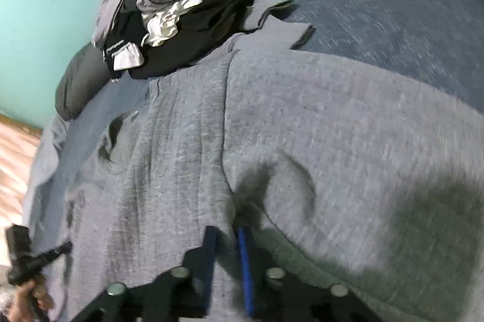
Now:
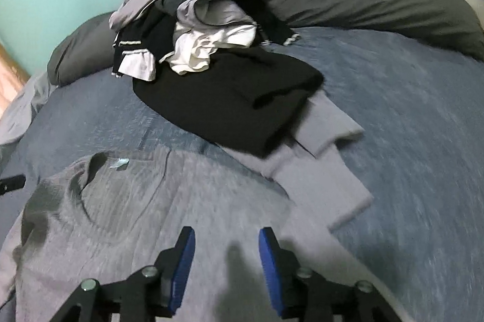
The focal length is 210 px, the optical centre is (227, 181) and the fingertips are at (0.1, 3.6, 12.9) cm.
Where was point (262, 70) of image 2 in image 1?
[211, 9]
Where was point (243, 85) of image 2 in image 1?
[203, 24]
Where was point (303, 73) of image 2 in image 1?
out of view
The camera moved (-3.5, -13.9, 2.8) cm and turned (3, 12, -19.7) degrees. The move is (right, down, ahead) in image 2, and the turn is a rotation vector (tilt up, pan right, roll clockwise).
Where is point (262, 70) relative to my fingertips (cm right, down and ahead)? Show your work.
In image 1: (211, 9)
Lens distortion: too large to triangulate
Depth ≈ 26.9 cm
Right of the camera ≈ 5.1 cm
Down from the camera ≈ -16.0 cm
From the fingertips = (right, down, depth) − fingertips = (5.1, -16.0, 26.9) − (0.1, 3.6, 12.9) = (5.0, -19.6, 14.0) cm
If I closed now, would that point be between the fingertips? no
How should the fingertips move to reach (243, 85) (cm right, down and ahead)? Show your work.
In image 1: (203, 24)
Lens distortion: too large to triangulate
Depth ≈ 27.3 cm
Right of the camera ≈ 2.3 cm
Down from the camera ≈ -13.5 cm
From the fingertips = (right, down, depth) − fingertips = (2.3, -13.5, 27.3) − (0.1, 3.6, 12.9) = (2.2, -17.1, 14.4) cm
If I closed now, would that point be between the fingertips? no
